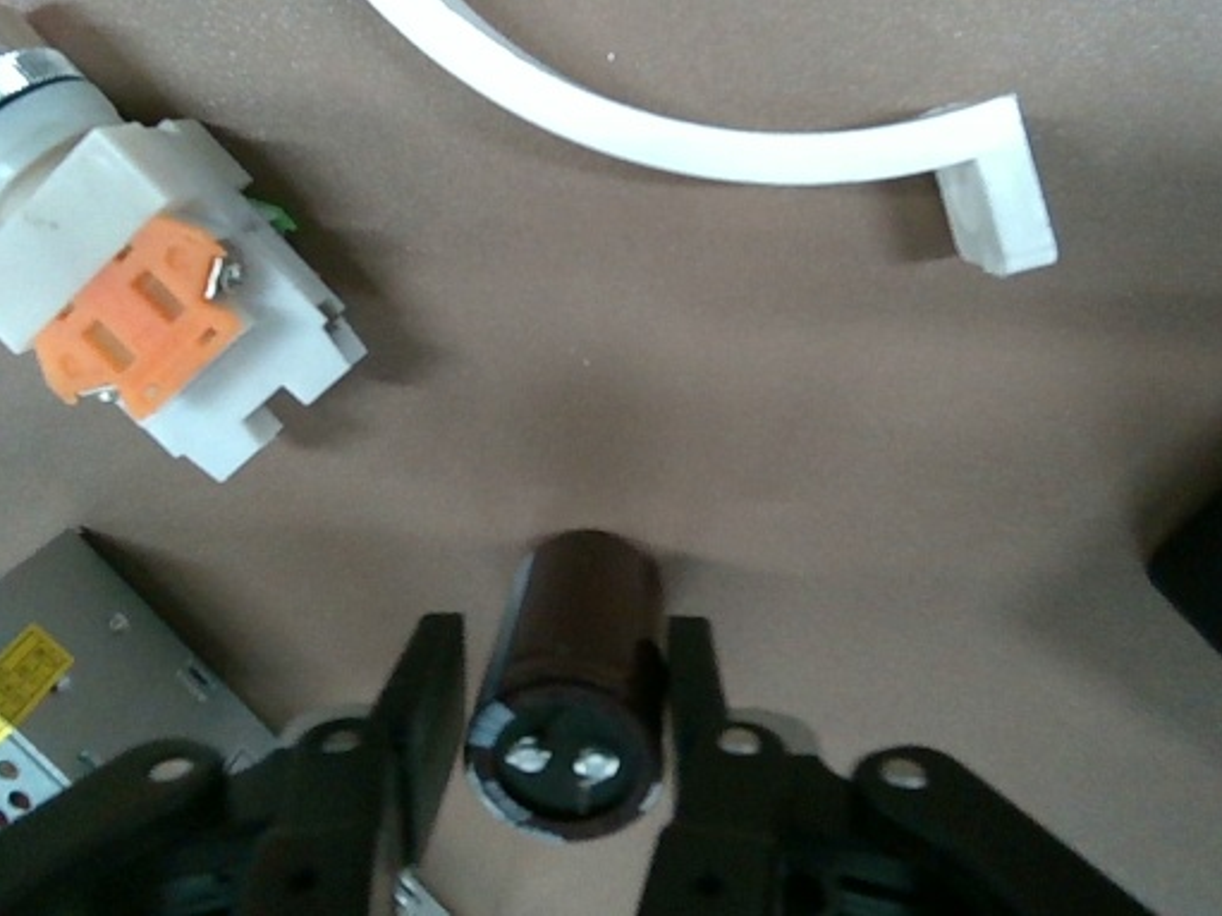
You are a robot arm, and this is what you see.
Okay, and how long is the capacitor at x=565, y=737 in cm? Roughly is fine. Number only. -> 5
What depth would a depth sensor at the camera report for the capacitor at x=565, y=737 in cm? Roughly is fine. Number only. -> 13
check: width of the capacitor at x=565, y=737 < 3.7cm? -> yes
